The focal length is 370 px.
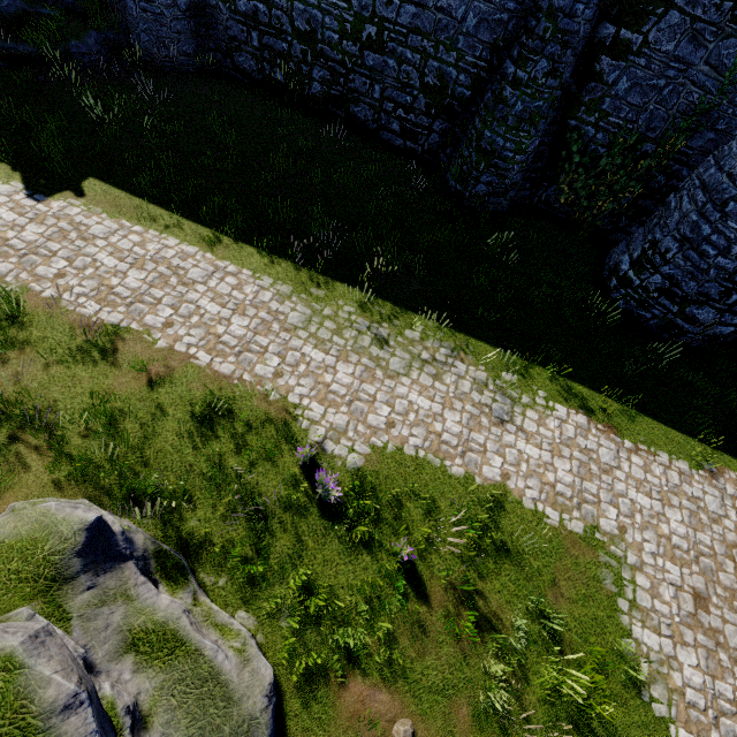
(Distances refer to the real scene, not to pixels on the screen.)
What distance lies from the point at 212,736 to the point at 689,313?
15.0m

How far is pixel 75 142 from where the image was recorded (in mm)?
11109

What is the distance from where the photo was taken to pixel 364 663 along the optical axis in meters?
5.95

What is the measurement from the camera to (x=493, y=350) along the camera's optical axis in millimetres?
10008

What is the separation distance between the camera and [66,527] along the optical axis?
15.3 ft

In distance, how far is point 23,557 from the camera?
169 inches

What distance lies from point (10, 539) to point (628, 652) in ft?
32.6

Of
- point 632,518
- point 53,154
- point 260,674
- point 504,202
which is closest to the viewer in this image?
point 260,674

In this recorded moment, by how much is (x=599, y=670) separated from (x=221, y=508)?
7047mm

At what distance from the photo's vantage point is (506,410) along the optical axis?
9148 millimetres

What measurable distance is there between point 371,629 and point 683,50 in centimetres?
1629

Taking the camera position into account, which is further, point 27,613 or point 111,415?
point 111,415

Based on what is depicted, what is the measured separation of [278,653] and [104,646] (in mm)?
2548

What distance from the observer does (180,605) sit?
525 centimetres

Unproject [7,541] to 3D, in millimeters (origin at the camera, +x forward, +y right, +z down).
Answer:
(4375, -4286, 2058)

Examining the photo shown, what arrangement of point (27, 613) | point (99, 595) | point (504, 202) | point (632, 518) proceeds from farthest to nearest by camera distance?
point (504, 202)
point (632, 518)
point (99, 595)
point (27, 613)

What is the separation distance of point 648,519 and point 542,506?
263 centimetres

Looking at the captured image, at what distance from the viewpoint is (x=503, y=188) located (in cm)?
1296

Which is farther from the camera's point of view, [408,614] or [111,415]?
[111,415]

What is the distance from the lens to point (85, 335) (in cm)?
772

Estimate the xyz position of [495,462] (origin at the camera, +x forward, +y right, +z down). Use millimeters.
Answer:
(8289, 2862, 2111)

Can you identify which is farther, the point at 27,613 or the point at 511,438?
the point at 511,438

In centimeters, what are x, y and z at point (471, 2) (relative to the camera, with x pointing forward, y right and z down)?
(1099, 307, -1091)
